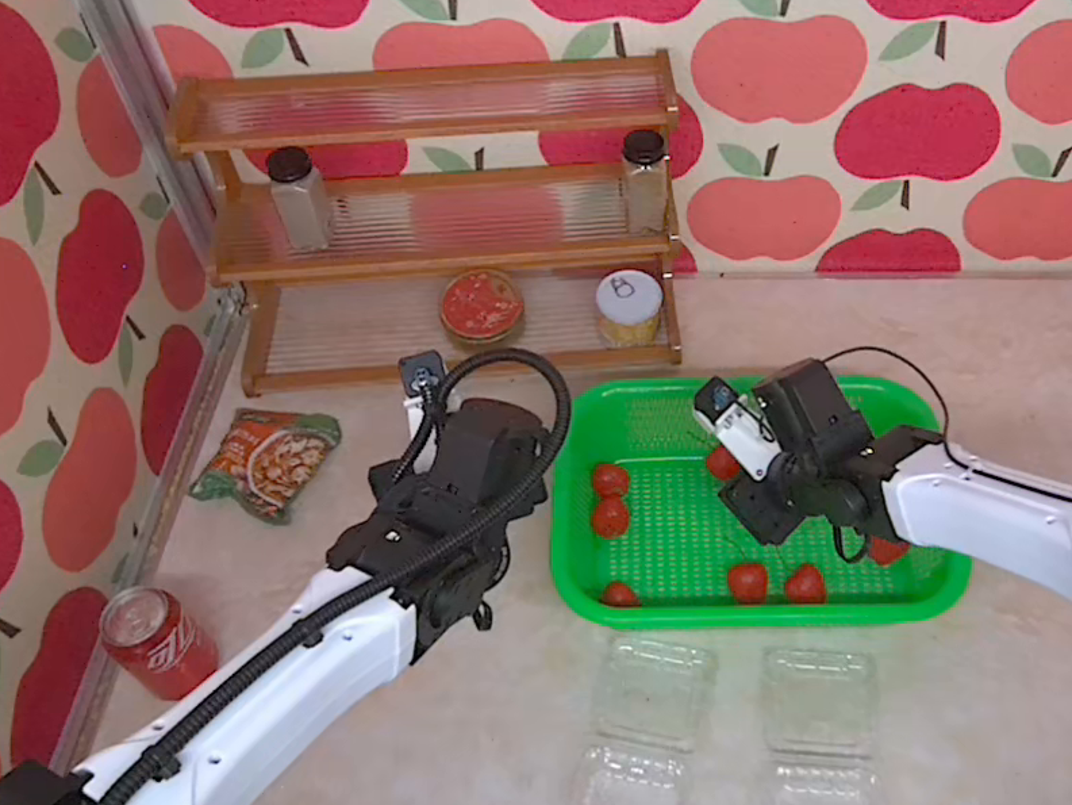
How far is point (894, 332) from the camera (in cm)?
117.6
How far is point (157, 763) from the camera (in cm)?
44.9
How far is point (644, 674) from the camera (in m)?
0.916
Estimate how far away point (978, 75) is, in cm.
107.5
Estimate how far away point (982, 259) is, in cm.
125.2
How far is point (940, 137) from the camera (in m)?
1.126
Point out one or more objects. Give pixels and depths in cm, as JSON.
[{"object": "wooden three-tier shelf", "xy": [442, 218], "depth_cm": 118.4}, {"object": "yellow pull-tab can", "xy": [630, 303], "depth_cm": 112.5}, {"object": "red round tin", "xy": [479, 311], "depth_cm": 114.0}, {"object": "soup seasoning packet", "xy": [268, 460], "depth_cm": 104.2}]
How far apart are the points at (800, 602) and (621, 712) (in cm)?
19.4
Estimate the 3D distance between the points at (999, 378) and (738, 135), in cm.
40.8
